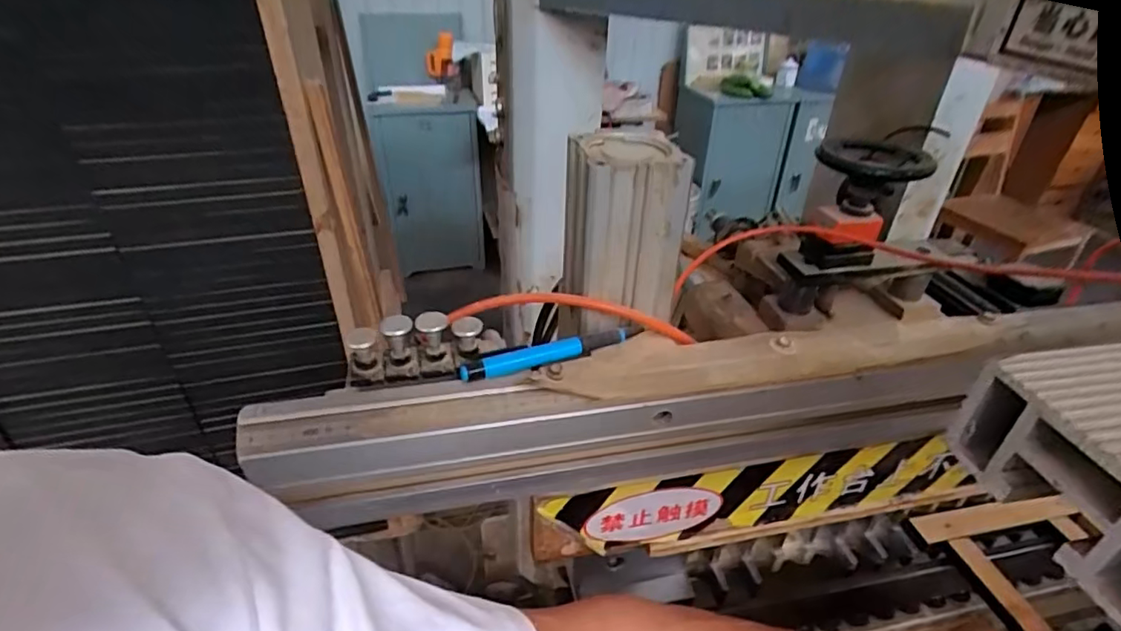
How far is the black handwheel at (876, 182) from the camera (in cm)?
65.2
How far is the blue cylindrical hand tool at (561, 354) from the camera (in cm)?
37.2
